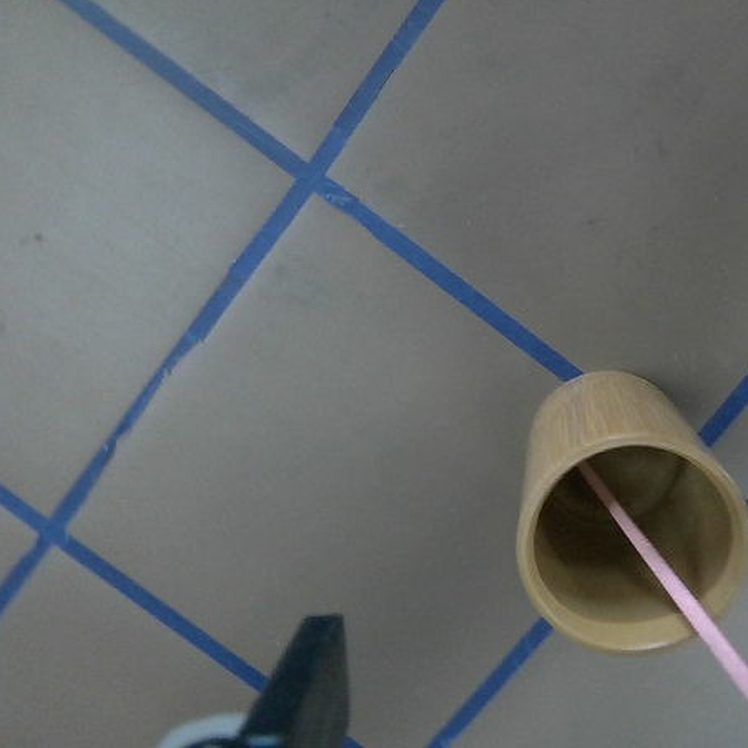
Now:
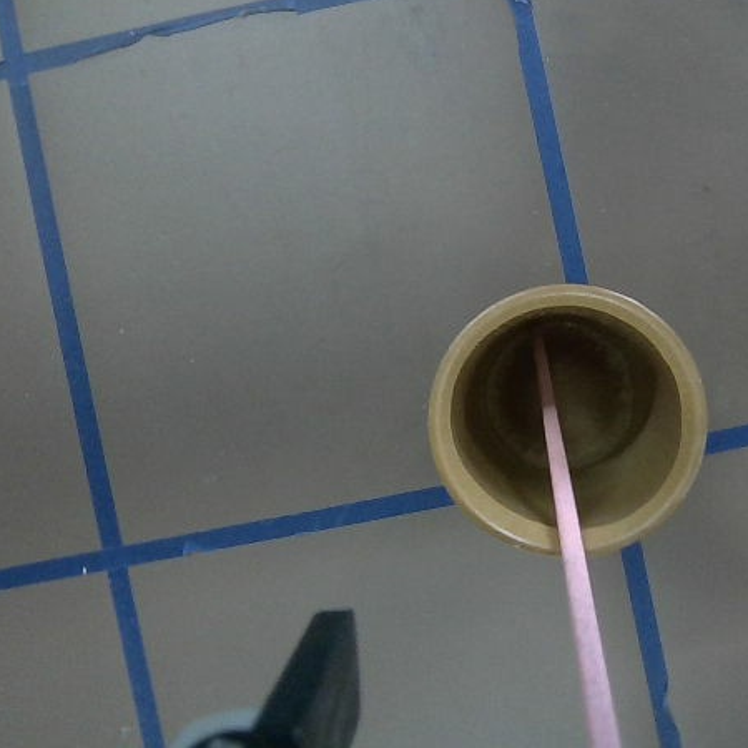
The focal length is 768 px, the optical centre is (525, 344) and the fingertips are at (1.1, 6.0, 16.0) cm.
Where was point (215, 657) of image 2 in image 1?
out of view
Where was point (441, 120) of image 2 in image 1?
[365, 331]
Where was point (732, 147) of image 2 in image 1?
[584, 175]
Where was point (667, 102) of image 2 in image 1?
[510, 182]
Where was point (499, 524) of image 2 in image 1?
[644, 641]
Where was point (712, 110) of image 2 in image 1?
[548, 161]
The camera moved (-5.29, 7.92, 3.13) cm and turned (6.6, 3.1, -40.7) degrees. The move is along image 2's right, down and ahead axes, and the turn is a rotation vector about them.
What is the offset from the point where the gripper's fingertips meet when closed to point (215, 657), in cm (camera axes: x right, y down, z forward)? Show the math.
Match in image 1: out of view, so can't triangulate
Estimated depth: about 35.9 cm
Right of the camera = (x - centre x) * depth / focal length = (215 - 525) * 35.9 / 768 = -14.5 cm
Down from the camera = (y - centre y) * depth / focal length = (657 - 344) * 35.9 / 768 = 14.6 cm
From the fingertips = (right, down, depth) - fingertips = (-14.5, 14.6, 35.9) - (1.1, 6.0, 16.0) = (-15.6, 8.6, 19.9) cm
If I closed now, would that point be between the fingertips? no
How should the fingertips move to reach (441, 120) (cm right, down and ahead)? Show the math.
Match in image 1: (365, 331)
Lens distortion: small
With the camera's turn undone = (365, 331) rotated by (-6.6, -3.1, 40.7) degrees = (343, 296)
Shift in y = 296 - 120 = 176 px
Pixels from centre = 296 - 344 = -48 px
Depth = (focal length * move down - pixels from centre * move ahead) / shift = (768 * 7.92 - (-48) * 3.13) / 176 = (6082.56 - (-150.24)) / 176 = 6232.8 / 176 = 35.4 cm
Right of the camera = (x - centre x) * depth / focal length = (441 - 525) * 35.4 / 768 = -3.9 cm
Down from the camera = (y - centre y) * depth / focal length = (120 - 344) * 35.4 / 768 = -10.3 cm
From the fingertips = (right, down, depth) - fingertips = (-3.9, -10.3, 35.4) - (1.1, 6.0, 16.0) = (-5.0, -16.3, 19.4) cm
If I closed now, would that point be between the fingertips? no
